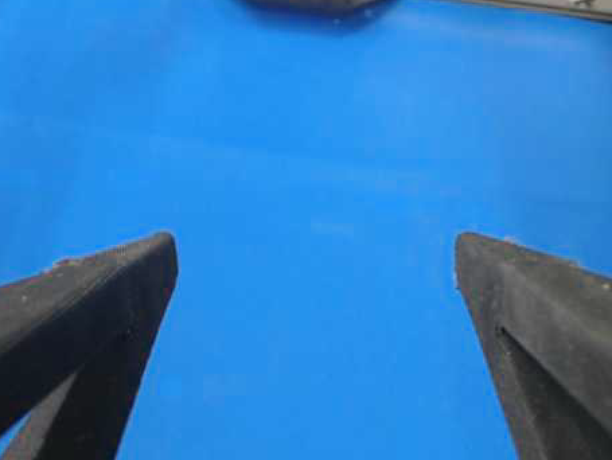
Q1. Measure how far point 34,10 and point 389,27 are from each other. Report lengths in inches. Roughly is fine. Return JSON.
A1. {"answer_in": 11}

Q2. Estimate the distance between the camera and point 533,113. Report lengths in inches. Roughly is fine. Return JSON.
A2. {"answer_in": 26}

Q3. In this picture, how far from the camera is point 338,171? Report lengths in inches. Roughly is fine. Return JSON.
A3. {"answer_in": 23}

Q4. Find how much deeper point 136,74 is than point 471,444 in this image. Report lengths in inches. Roughly is fine. Return JSON.
A4. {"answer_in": 7}

Q5. camera to point 34,10 distance pls
Report lengths in inches. Roughly is fine. Return JSON.
A5. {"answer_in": 26}

Q6. What's the z-distance of point 389,27 from the camera? Report lengths in inches. Roughly is fine. Return JSON.
A6. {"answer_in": 28}

